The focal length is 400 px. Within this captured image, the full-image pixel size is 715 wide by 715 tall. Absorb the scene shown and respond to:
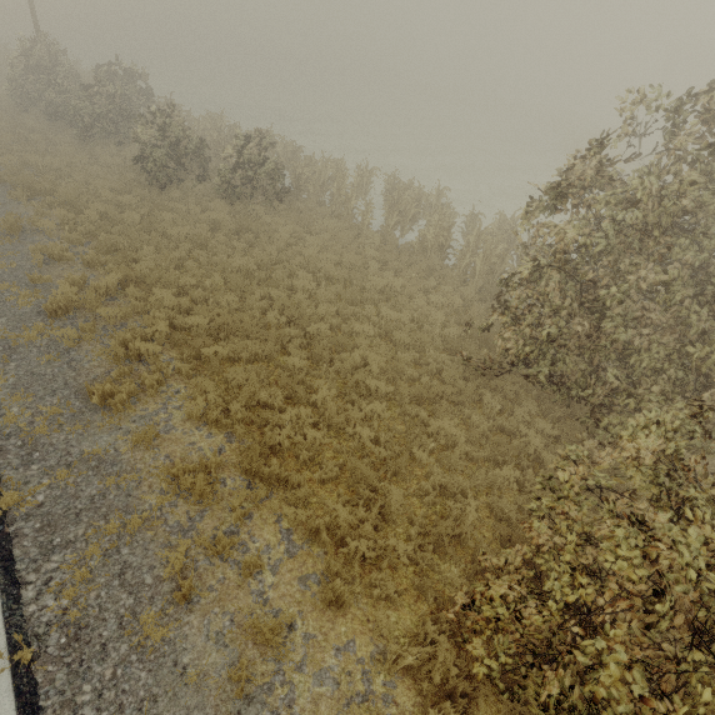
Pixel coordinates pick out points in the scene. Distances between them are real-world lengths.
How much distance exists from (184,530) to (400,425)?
4546mm

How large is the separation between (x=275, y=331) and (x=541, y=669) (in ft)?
24.9

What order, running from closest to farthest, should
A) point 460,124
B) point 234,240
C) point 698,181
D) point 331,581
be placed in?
1. point 331,581
2. point 698,181
3. point 234,240
4. point 460,124

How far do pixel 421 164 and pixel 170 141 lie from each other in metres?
18.7

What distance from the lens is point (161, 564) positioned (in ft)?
18.0

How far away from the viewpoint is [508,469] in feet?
23.8

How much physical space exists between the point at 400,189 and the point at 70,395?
48.7 ft

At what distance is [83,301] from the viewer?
9.59m

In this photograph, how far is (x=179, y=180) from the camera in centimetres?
1735

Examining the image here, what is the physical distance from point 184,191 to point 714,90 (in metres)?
16.8

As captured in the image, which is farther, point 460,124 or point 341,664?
point 460,124

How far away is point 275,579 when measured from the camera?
5.56m

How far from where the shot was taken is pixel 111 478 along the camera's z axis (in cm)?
642

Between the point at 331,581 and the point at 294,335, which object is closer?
the point at 331,581

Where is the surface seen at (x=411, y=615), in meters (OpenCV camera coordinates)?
(0.78, 3.70, 5.58)

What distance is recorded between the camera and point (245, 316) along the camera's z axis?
971cm

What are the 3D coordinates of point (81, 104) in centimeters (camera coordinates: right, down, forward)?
(-1300, -1189, 1930)

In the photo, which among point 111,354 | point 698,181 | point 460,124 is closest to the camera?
point 698,181

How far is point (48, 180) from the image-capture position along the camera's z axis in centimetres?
1469

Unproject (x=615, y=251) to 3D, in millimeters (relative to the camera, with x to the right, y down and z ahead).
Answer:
(4431, -1798, 6978)

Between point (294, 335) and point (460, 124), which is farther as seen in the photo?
point (460, 124)
